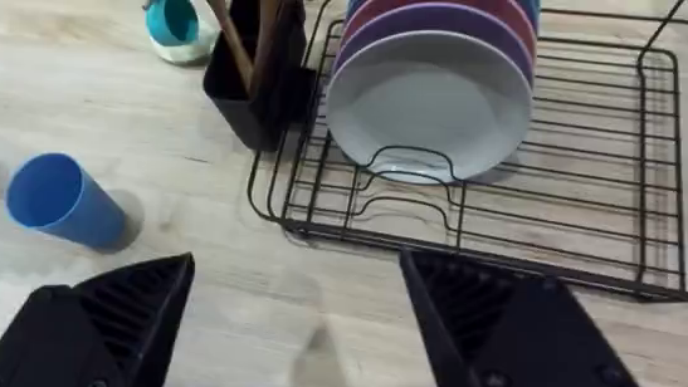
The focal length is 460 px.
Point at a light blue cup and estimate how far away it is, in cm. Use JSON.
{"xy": [172, 19], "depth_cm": 51.0}
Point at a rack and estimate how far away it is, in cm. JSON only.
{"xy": [569, 215], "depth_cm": 45.0}
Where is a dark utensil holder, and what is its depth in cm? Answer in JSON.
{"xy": [258, 117], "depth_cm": 41.6}
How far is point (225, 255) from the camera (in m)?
0.484
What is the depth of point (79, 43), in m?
0.612
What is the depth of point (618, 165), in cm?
46.1
